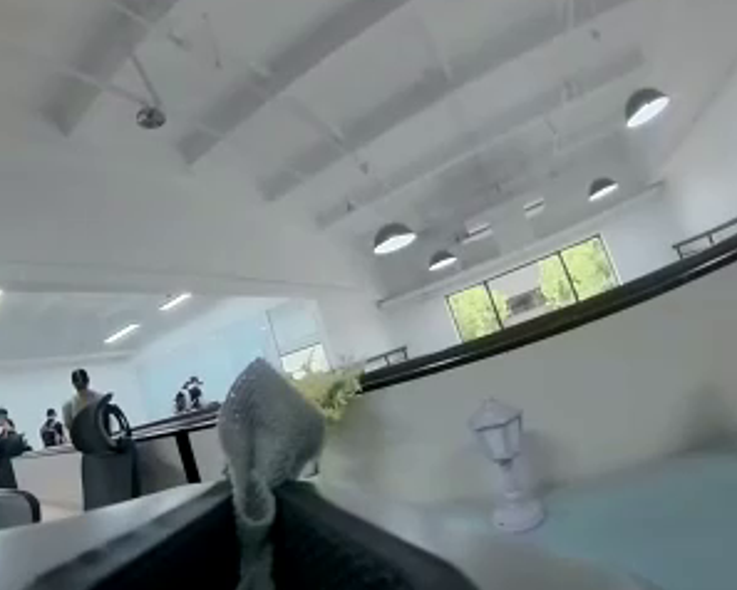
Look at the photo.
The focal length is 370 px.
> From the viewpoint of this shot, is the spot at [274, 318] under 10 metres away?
yes
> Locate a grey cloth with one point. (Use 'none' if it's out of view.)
[261, 462]
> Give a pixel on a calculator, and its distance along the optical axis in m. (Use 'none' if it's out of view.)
none
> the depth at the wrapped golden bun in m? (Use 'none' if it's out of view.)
none
